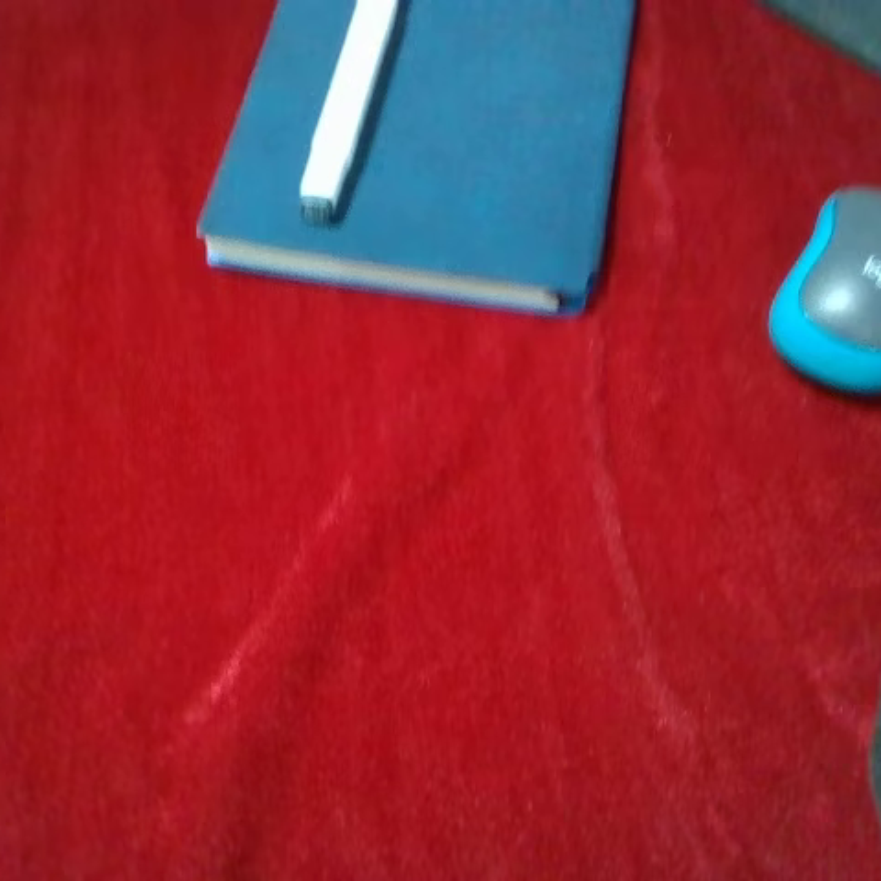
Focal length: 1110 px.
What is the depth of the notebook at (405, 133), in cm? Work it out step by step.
True size ≈ 15.7 cm
Edges: (238, 112), (613, 160)
Size in the image = √((613 − 238)² + (160 − 112)²) = 378 px
Distance from the camera = focal length × true size / size in the image = 1110 × 15.7 / 378 = 46.1 cm
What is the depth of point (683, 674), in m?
0.36
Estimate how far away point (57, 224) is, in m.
0.47
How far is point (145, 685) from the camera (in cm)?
36.9
